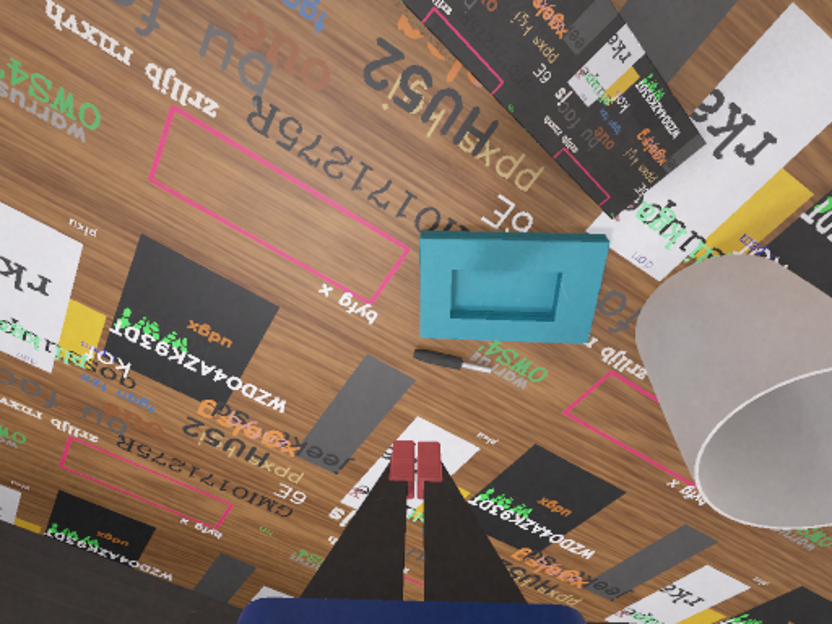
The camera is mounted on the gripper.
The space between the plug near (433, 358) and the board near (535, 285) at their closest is 13mm.
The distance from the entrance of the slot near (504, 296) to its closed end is 9mm.
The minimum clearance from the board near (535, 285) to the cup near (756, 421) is 25mm.
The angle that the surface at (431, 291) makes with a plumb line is 90°.
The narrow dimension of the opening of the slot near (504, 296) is 28mm.
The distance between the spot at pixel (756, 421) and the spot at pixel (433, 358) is 165mm.
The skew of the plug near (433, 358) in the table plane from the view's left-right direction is 12°.
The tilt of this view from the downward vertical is 33°.
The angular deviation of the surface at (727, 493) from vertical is 1°.
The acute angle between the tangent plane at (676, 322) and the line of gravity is 3°.
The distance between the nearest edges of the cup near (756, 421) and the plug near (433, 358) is 77mm.
